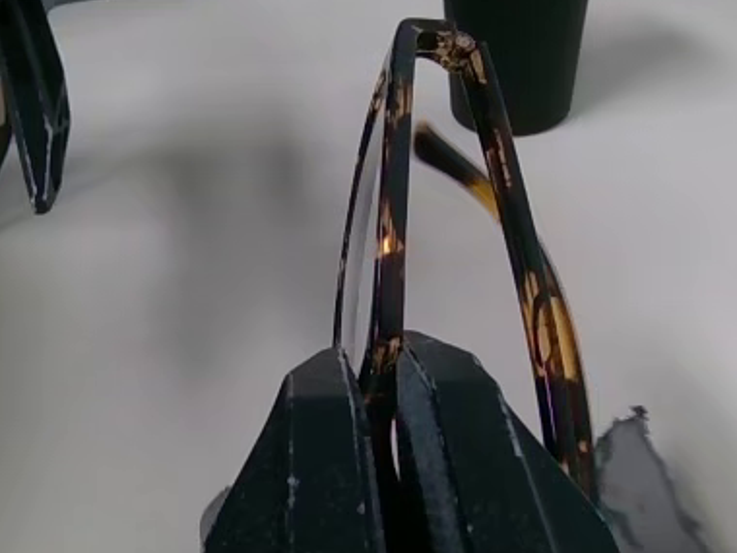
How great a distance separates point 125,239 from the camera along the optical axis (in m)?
0.35

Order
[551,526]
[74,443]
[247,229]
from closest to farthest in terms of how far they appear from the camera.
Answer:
[551,526]
[74,443]
[247,229]

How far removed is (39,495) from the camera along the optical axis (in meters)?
0.24

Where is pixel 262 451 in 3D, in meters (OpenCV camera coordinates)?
(-0.010, 0.017, 0.072)

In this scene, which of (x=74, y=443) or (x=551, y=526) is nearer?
(x=551, y=526)

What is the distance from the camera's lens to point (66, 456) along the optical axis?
247mm

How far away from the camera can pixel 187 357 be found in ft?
0.92

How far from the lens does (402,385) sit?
81 millimetres

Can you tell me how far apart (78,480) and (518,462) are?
208mm

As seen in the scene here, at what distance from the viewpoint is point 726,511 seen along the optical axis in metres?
0.21

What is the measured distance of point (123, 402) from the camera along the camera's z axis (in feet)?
0.87

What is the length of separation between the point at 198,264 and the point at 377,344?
247 millimetres

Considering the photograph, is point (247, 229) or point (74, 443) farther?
point (247, 229)

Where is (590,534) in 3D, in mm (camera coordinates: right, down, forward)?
(18, 21, 64)

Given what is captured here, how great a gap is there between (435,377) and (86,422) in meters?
0.21

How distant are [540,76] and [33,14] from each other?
23.2 cm

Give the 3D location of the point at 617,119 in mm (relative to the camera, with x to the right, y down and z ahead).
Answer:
(121, -76, 392)

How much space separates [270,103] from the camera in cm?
44.1

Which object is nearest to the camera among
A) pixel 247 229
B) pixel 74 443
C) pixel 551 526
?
pixel 551 526

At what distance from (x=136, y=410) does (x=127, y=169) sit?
0.577ft

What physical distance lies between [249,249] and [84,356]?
8.4cm

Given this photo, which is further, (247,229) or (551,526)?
(247,229)

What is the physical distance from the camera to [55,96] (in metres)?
0.19
